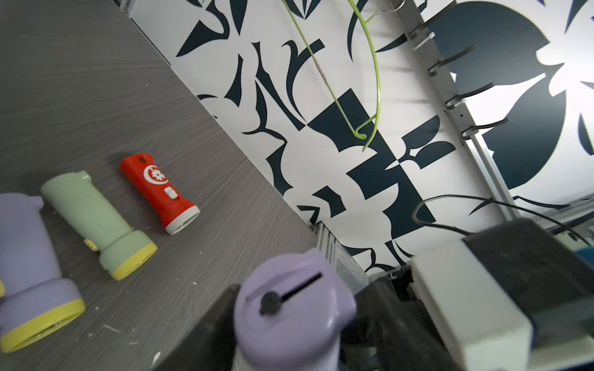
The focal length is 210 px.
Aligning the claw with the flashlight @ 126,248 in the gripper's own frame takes 19.1 centimetres left and 7.7 centimetres down.
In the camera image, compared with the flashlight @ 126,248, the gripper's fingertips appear lower.
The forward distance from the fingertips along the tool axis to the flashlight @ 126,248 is 10.7 centimetres.
